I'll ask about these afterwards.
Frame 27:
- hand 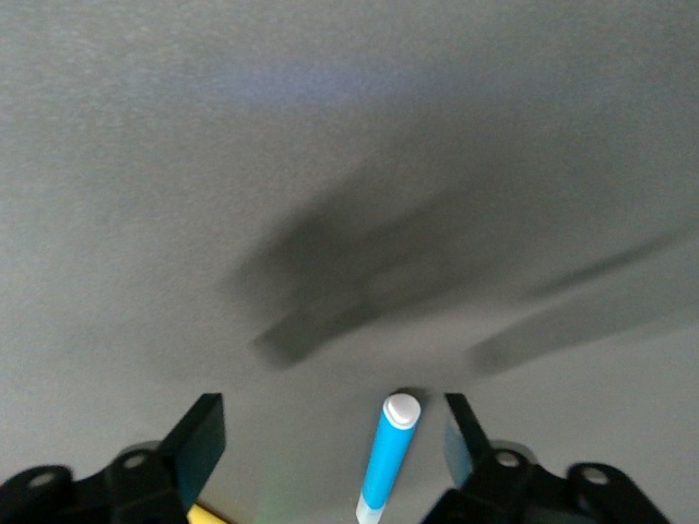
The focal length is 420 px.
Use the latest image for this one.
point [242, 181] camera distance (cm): 11.1
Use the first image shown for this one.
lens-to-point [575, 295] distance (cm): 13.2
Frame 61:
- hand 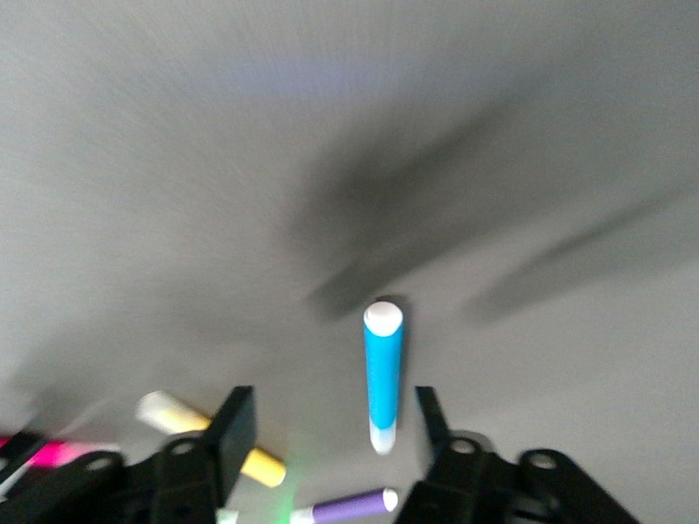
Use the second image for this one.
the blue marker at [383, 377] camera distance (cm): 17.9
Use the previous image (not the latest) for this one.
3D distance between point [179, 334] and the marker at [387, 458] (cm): 10.1
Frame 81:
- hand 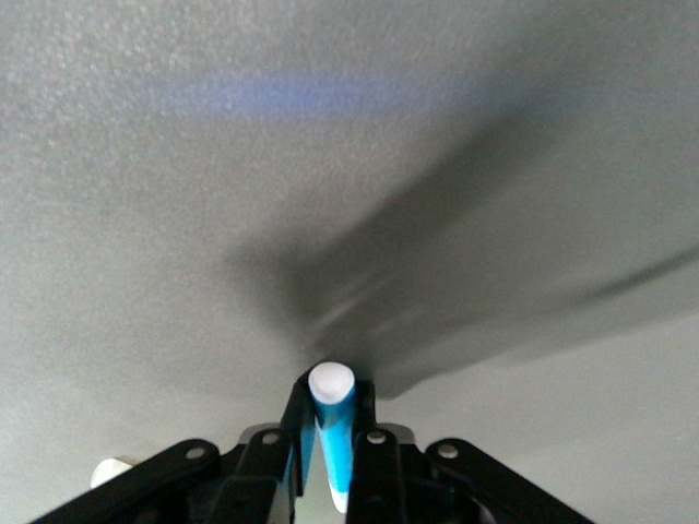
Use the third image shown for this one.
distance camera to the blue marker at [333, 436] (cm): 15.1
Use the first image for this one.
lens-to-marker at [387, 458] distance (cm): 18.1
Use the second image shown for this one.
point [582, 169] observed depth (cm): 11.8
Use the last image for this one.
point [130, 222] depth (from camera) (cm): 10.1
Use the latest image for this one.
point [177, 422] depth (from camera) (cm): 17.6
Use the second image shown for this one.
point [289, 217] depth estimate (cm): 13.6
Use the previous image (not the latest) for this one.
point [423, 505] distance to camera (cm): 8.4
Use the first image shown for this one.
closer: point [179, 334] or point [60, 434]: point [179, 334]
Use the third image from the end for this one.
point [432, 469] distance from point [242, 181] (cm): 17.9
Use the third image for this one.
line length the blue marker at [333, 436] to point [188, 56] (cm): 12.8
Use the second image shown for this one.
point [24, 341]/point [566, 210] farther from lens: point [24, 341]
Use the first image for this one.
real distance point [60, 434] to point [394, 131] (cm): 22.5
